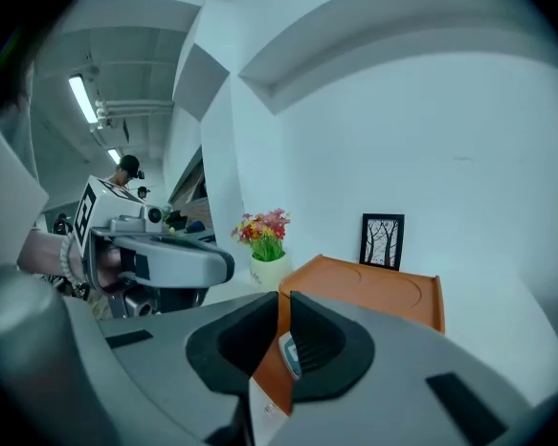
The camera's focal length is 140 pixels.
I'm trying to tell which is farther from the camera, the spot at (396, 173) or the spot at (274, 149).
the spot at (274, 149)
The spot at (234, 152) and the spot at (237, 254): which one is nearer to the camera?
the spot at (234, 152)
am i right that the spot at (250, 122) is further from camera than the spot at (281, 342)
yes
So is the spot at (353, 144) further from the camera than 6 in, would you say?
yes
